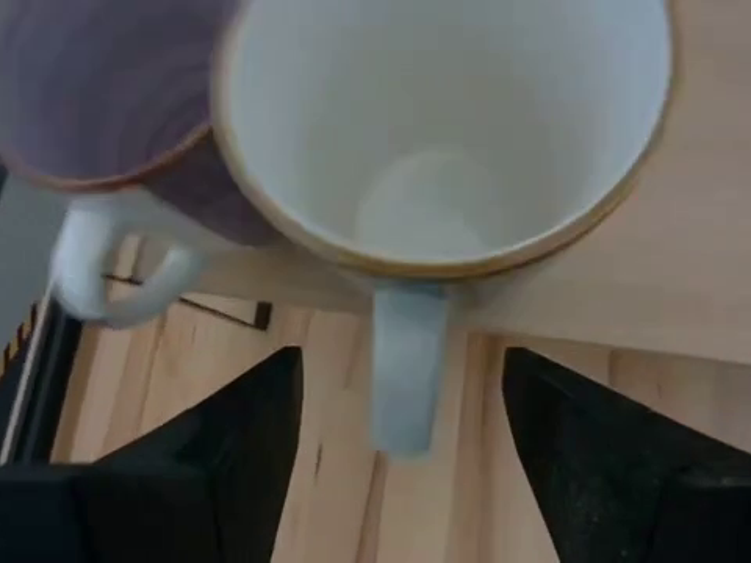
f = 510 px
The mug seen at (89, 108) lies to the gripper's left.
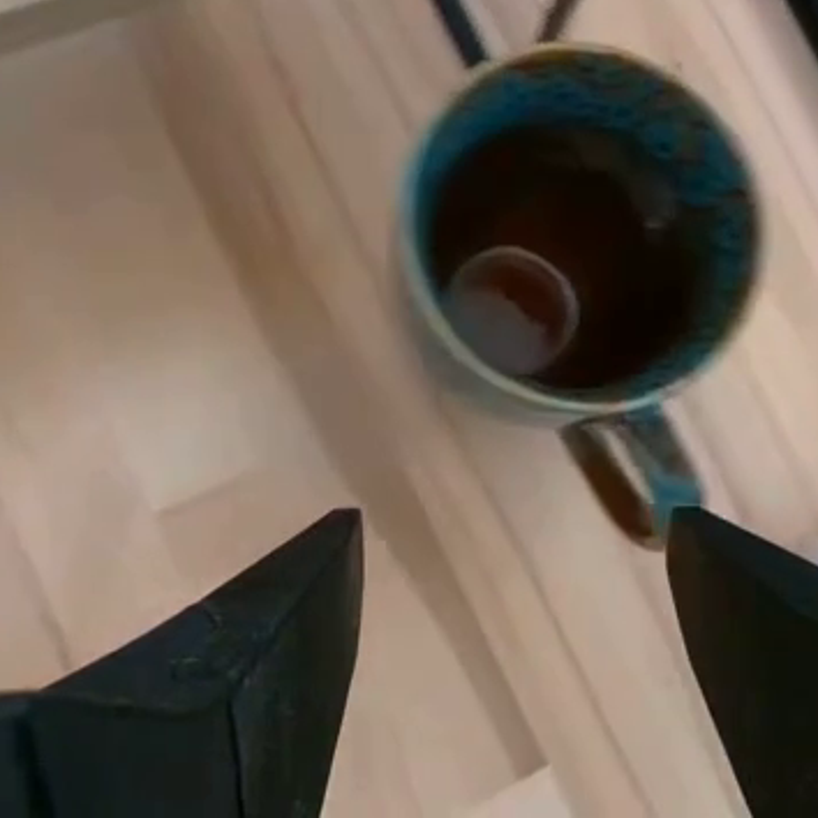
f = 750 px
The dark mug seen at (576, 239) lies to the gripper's right.
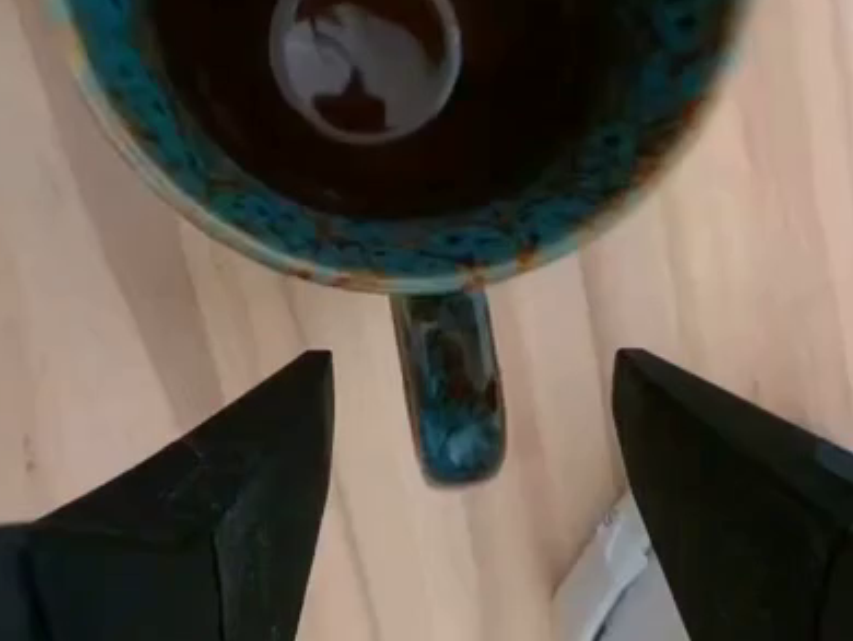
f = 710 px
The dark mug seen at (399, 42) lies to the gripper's left.
